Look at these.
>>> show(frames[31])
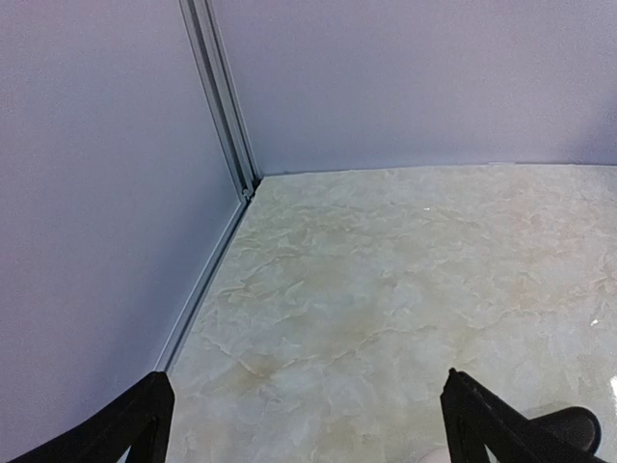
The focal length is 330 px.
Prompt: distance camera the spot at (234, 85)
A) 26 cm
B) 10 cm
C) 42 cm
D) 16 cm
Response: C) 42 cm

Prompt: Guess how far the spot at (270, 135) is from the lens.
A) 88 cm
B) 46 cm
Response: B) 46 cm

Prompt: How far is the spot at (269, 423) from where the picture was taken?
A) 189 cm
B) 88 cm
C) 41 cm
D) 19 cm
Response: D) 19 cm

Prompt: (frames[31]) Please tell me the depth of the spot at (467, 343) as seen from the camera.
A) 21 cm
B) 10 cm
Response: A) 21 cm

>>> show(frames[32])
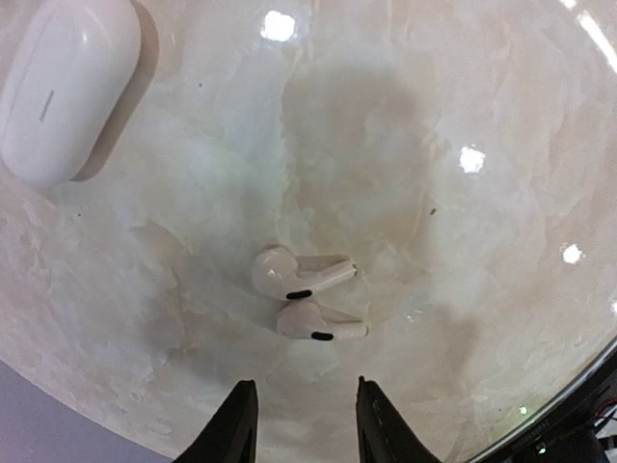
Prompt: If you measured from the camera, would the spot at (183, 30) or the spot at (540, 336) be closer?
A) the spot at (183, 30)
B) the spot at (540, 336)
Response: A) the spot at (183, 30)

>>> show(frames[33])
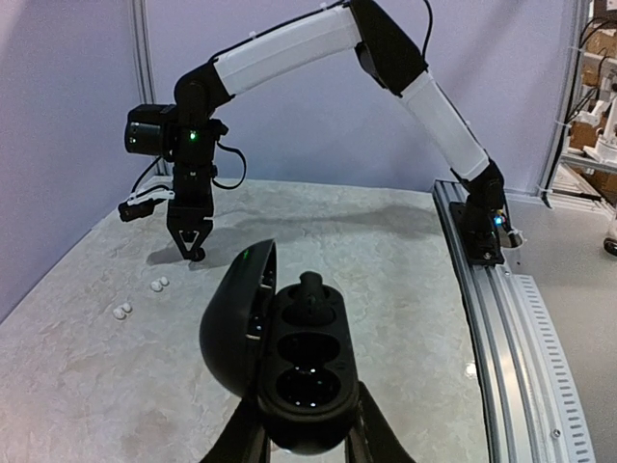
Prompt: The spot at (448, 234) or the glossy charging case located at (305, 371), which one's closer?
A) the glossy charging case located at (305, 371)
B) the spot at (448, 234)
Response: A) the glossy charging case located at (305, 371)

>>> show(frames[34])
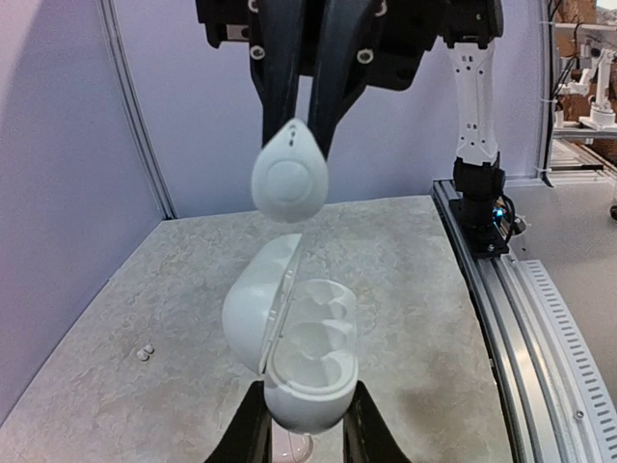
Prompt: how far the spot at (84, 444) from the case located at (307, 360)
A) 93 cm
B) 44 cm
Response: B) 44 cm

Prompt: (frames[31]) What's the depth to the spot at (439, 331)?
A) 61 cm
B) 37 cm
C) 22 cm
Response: C) 22 cm

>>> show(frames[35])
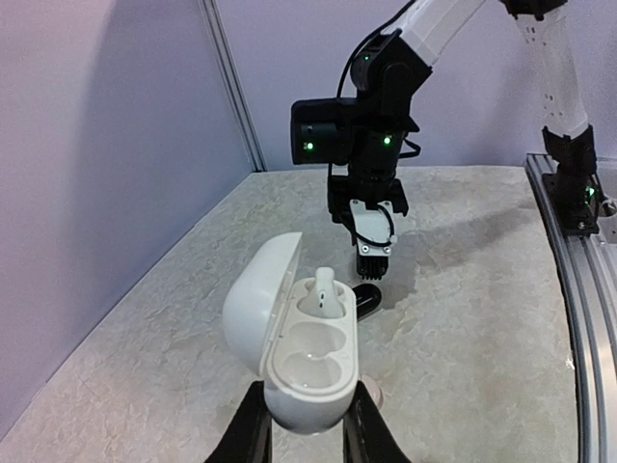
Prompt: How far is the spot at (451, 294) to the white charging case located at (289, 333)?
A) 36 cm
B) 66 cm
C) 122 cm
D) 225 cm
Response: A) 36 cm

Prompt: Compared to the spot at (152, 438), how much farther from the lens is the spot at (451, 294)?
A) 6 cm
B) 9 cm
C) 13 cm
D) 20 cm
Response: B) 9 cm

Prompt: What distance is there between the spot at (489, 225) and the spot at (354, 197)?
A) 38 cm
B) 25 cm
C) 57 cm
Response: B) 25 cm

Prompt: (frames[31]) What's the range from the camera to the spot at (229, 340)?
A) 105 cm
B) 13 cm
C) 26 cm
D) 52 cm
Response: C) 26 cm

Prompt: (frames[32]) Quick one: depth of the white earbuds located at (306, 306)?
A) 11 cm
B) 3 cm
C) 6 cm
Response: A) 11 cm

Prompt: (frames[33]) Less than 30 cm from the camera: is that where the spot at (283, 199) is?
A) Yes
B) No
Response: B) No

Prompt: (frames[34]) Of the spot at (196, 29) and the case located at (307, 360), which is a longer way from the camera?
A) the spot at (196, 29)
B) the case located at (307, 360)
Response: A) the spot at (196, 29)

